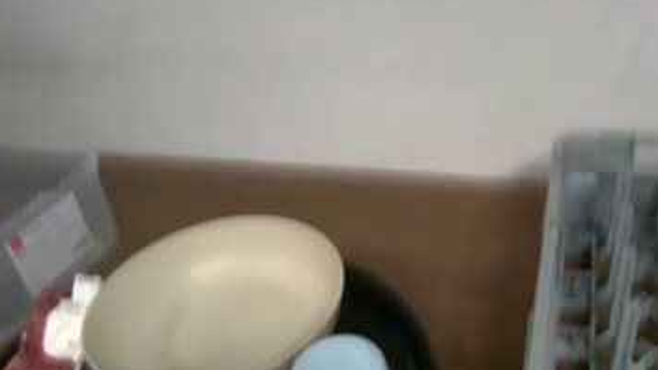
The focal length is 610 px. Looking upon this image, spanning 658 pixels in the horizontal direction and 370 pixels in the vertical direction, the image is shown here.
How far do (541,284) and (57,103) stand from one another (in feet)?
2.320

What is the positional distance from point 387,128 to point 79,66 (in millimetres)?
393

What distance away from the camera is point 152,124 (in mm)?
817

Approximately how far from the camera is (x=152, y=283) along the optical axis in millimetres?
544

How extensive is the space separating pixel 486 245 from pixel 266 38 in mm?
327

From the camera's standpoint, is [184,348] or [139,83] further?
[139,83]

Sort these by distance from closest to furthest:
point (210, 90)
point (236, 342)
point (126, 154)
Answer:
point (236, 342)
point (210, 90)
point (126, 154)

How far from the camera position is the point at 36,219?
56.7 centimetres

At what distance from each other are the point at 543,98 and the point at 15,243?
0.499m

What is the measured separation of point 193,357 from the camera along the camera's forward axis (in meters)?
0.496

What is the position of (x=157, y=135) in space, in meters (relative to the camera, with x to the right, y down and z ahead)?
(-0.213, -0.061, 0.823)

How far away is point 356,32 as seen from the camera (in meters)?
0.642

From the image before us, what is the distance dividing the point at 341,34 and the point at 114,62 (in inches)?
11.64

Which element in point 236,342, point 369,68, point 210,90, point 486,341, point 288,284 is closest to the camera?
point 486,341

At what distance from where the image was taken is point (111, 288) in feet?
1.715

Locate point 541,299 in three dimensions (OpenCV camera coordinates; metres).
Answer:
(0.129, 0.069, 0.350)

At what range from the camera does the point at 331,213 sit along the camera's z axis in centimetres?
64.4

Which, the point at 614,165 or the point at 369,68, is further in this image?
the point at 369,68

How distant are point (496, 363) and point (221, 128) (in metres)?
0.470

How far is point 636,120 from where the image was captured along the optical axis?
574 mm

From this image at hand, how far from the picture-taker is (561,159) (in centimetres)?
52.2

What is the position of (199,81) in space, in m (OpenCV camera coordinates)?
(-0.147, -0.119, 0.751)

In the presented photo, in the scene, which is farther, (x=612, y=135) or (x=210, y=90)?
(x=210, y=90)
